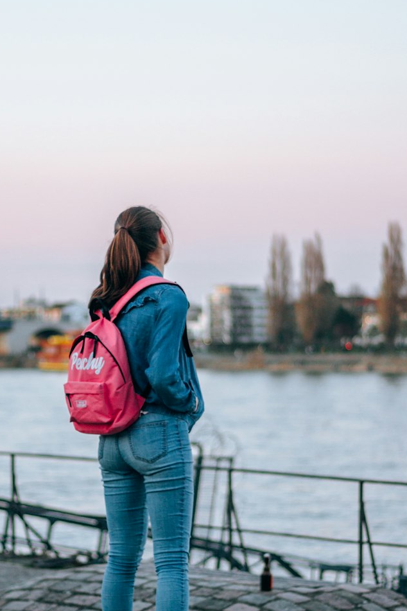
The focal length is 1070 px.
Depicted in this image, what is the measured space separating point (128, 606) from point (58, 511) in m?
7.95

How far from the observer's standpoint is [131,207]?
4.16m

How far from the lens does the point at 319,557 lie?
71.3 feet

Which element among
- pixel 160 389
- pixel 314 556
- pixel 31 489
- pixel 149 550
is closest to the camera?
pixel 160 389

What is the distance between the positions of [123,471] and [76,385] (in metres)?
0.38

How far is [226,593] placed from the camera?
684cm

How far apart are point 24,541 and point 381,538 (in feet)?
37.5

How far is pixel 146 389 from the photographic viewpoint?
3933 mm

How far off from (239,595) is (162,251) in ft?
11.0

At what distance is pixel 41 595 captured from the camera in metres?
7.31

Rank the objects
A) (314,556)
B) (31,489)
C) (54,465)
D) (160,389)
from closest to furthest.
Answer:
(160,389), (314,556), (31,489), (54,465)

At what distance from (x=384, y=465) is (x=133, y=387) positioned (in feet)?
117

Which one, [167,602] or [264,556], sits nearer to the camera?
[167,602]

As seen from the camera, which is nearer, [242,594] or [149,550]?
[242,594]

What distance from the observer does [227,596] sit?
6.79 meters

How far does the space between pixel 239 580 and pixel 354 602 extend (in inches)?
37.6

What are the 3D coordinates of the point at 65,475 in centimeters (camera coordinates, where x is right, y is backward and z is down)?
(-456, -3515, 564)

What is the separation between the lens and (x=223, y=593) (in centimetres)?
685

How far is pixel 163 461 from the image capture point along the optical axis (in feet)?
12.7

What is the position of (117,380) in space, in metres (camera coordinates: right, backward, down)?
(-0.32, -3.89, 0.27)

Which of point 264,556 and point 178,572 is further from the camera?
point 264,556

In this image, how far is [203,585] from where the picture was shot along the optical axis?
7068mm

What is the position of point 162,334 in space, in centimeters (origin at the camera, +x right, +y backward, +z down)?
(-15, -383, 10)
